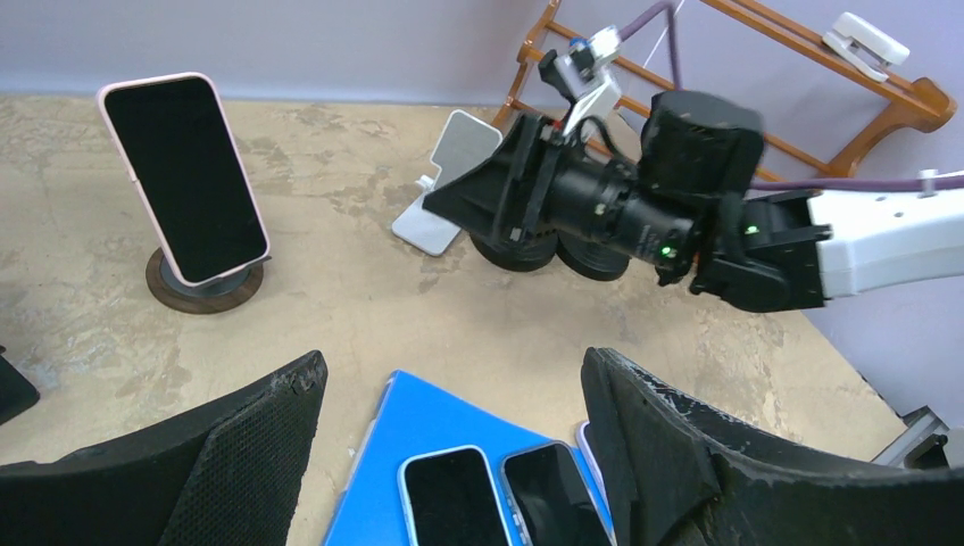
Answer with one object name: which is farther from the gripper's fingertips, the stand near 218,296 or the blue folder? stand
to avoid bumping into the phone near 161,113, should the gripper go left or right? right
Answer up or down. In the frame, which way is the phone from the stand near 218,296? up
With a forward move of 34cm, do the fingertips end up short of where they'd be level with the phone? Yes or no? No.
